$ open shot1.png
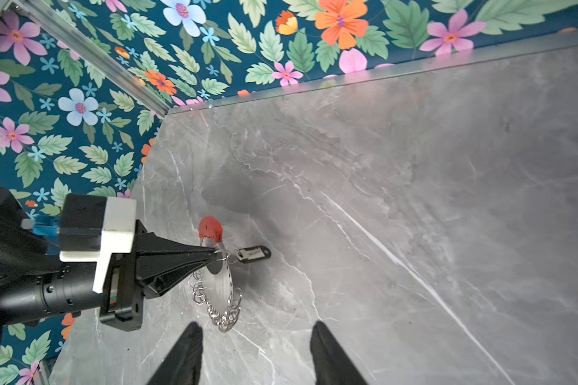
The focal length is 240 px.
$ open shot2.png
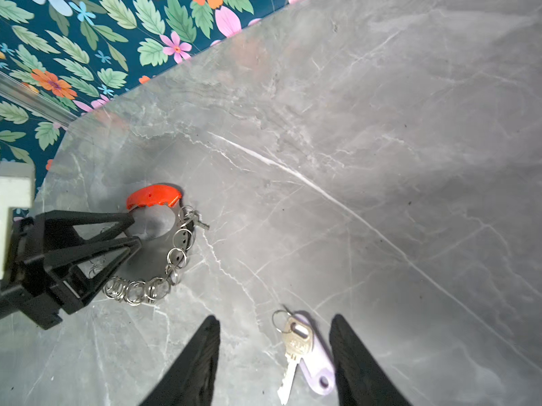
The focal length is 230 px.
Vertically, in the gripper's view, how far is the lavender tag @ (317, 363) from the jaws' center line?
down by 3.1 inches
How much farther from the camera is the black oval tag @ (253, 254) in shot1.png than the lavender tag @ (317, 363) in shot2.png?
6.2 inches
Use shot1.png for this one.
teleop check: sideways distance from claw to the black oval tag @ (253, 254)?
right by 0.1 inches
